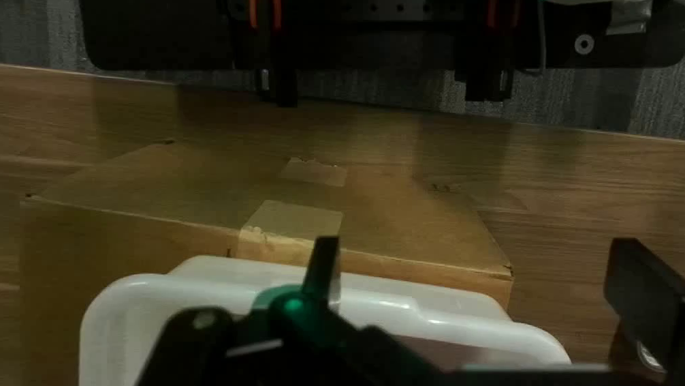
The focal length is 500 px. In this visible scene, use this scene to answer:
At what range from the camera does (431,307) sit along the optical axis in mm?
278

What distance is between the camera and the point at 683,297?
0.389 feet

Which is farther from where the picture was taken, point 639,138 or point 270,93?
point 639,138

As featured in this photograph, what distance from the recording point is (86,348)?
0.912ft

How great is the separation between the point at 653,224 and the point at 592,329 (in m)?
0.161

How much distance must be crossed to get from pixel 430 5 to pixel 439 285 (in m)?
0.284

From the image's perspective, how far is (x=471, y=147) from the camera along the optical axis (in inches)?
23.87

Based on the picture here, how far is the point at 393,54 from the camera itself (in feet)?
1.687

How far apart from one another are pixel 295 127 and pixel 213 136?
0.102m

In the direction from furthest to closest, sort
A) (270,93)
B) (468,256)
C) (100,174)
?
(270,93)
(100,174)
(468,256)

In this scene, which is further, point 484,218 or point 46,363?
point 484,218

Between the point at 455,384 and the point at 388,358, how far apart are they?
0.013 meters

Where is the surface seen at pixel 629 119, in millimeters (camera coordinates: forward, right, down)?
(1432, 859, -219)

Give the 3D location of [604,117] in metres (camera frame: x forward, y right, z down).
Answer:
(1.436, 0.783, -0.225)

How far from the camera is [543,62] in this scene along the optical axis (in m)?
0.493

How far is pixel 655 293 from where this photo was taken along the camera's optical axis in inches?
4.99

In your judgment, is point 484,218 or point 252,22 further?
point 484,218

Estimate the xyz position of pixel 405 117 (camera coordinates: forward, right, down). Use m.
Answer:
(0.606, 0.078, -0.092)

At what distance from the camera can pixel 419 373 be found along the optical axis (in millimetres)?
86

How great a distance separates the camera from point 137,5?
52.2 cm

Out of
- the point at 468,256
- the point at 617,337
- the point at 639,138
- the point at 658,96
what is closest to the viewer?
the point at 468,256

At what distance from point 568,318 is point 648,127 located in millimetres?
1061

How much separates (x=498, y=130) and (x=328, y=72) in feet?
0.725
